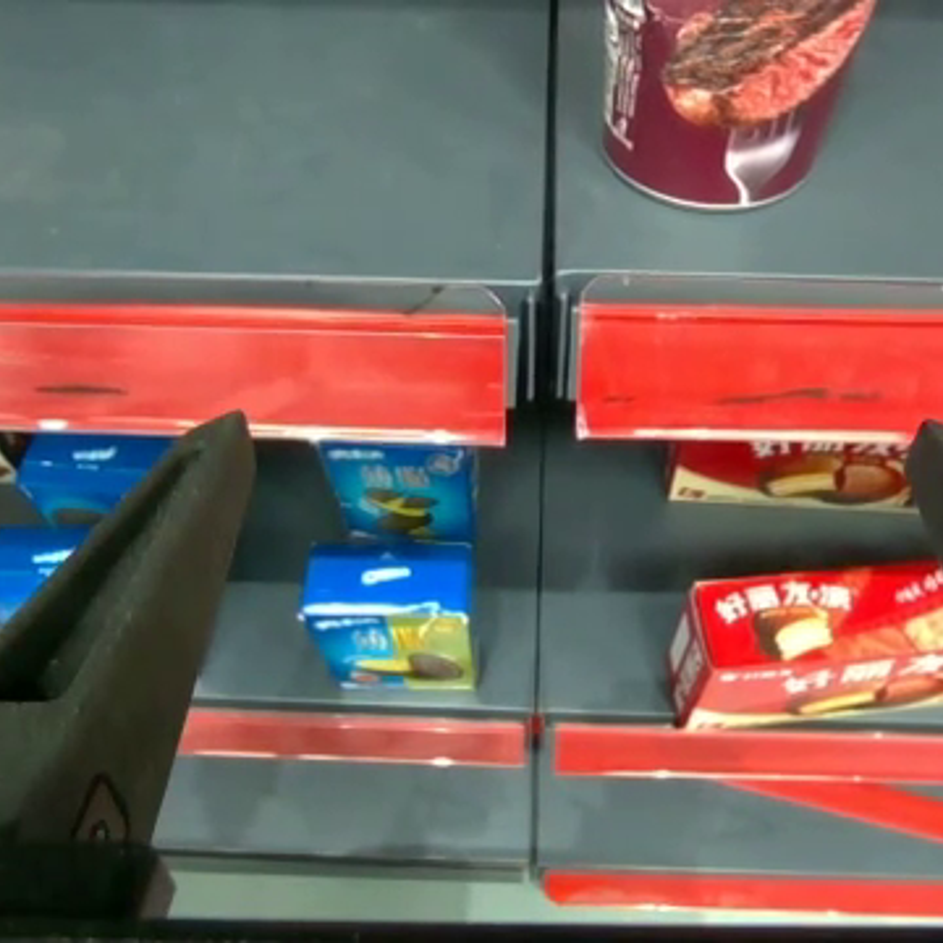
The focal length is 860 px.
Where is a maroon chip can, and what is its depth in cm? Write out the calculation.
Pixel: (724, 66)
Endpoints: (606, 104), (831, 104)
Size in the image = 831 - 606 = 225 px
True size ≈ 6.3 cm
Distance from the camera = focal length * true size / size in the image = 860 * 6.3 / 225 = 24.1 cm
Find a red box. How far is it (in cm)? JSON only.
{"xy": [800, 645], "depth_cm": 49.6}
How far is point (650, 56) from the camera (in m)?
0.227
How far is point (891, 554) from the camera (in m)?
0.634
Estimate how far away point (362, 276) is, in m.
0.244
